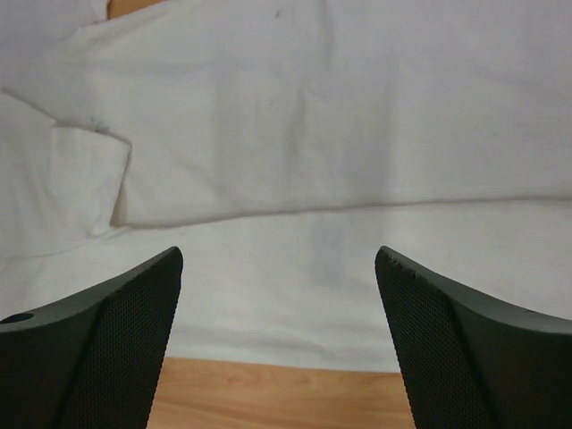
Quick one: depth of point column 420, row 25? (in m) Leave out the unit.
0.268
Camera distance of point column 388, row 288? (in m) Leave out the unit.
0.136
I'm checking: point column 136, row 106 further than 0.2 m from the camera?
Yes
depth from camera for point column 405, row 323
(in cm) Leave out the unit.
11.7
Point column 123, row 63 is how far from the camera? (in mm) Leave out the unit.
330
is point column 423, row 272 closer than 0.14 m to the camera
Yes
